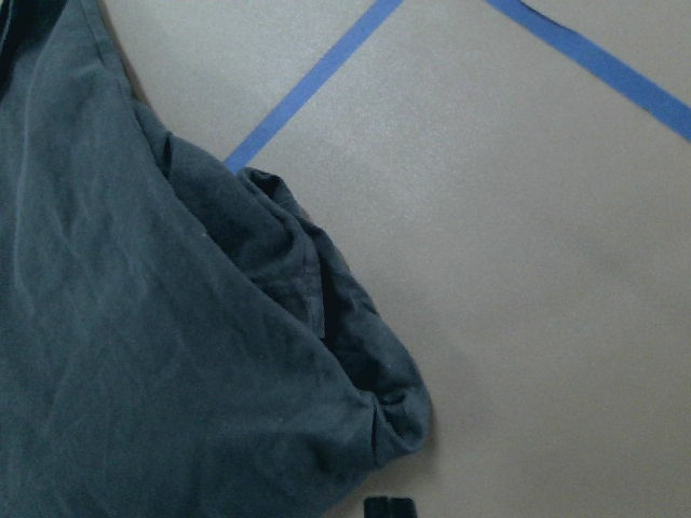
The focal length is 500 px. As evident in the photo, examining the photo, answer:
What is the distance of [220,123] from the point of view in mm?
235

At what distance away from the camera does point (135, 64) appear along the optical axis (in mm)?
260

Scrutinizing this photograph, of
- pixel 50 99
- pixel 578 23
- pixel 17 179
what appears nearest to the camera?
pixel 578 23

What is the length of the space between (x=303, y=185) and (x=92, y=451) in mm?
141

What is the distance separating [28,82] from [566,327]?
0.883ft

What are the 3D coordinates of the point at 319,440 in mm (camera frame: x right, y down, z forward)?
(-9, 62, 169)

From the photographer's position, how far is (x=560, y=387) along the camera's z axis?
6.68 inches

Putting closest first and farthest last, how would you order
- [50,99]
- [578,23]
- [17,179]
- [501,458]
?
[501,458] < [578,23] < [50,99] < [17,179]

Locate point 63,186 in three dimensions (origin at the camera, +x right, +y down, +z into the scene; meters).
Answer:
(-0.131, -0.033, 0.230)

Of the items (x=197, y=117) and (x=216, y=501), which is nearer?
(x=216, y=501)

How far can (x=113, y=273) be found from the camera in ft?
0.692

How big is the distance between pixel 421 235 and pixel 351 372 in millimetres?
59

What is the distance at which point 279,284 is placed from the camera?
182 mm

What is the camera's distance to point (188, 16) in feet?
0.839

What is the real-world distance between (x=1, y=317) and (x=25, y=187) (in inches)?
2.56

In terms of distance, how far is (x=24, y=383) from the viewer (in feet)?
0.753

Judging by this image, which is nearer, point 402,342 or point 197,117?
point 402,342

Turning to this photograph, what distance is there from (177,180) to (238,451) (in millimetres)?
104

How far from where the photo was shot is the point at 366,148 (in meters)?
0.210

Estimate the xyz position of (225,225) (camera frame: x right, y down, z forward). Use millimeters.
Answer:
(-46, -12, 189)

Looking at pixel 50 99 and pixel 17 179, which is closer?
pixel 50 99

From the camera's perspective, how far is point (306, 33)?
231 mm

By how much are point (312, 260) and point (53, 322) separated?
0.428ft
